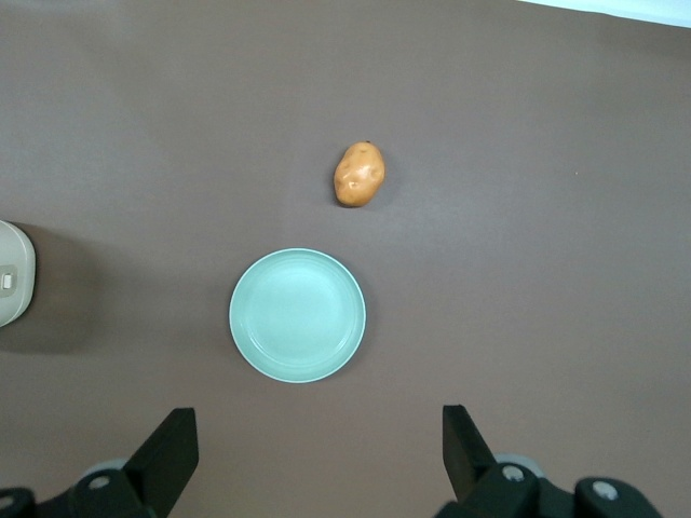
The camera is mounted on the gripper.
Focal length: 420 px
Can the camera see the nearby green plate right now? Answer yes or no.
yes
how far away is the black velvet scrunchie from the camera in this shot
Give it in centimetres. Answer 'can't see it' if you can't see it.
can't see it
Give me the direct distance from the surface at (608, 354) to the surface at (505, 228). Give it in centimetres.
25.9 cm
I want to know how far the surface at (344, 27) is from the camera. Give it in centimetres.
61.3 cm
